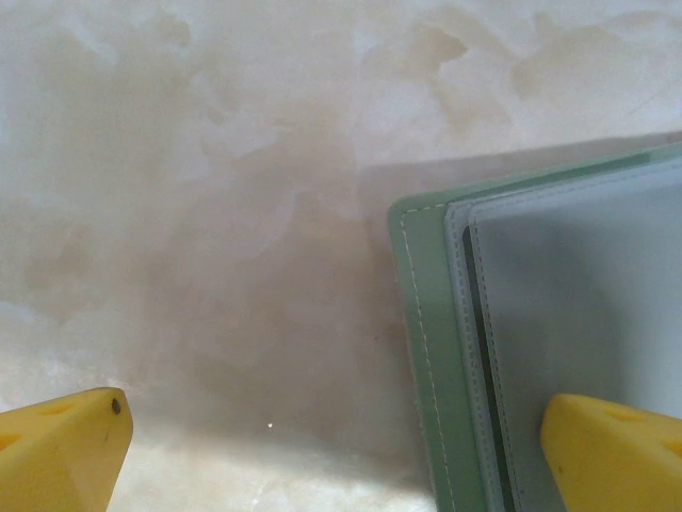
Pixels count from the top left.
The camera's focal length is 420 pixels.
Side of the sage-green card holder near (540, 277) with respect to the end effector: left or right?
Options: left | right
right

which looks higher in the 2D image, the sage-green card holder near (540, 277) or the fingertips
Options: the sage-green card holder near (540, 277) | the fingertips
the sage-green card holder near (540, 277)

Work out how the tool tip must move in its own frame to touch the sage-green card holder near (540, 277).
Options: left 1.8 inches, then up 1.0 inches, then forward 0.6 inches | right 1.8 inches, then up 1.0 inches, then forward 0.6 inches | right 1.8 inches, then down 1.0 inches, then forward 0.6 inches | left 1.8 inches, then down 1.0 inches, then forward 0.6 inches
right 1.8 inches, then up 1.0 inches, then forward 0.6 inches

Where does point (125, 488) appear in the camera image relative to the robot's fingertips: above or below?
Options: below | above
below

